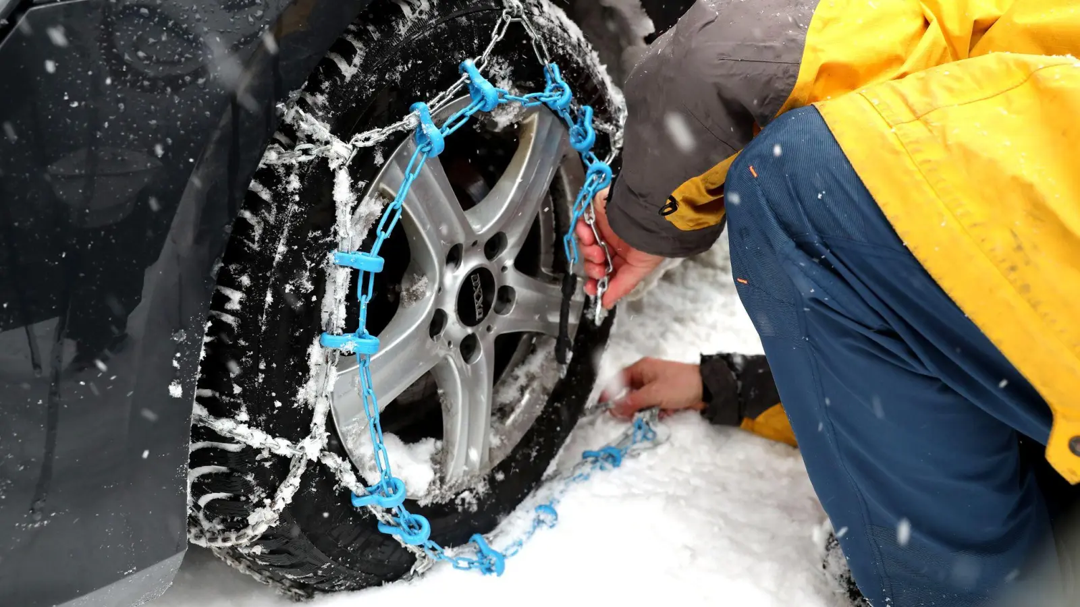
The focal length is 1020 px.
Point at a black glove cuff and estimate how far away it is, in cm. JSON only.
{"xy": [721, 390], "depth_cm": 128.4}
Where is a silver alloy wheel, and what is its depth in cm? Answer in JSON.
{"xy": [471, 298], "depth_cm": 106.9}
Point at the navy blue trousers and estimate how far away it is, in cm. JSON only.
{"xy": [881, 380], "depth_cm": 85.6}
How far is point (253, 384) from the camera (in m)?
0.82
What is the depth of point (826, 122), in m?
0.80
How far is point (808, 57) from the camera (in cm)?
82.9
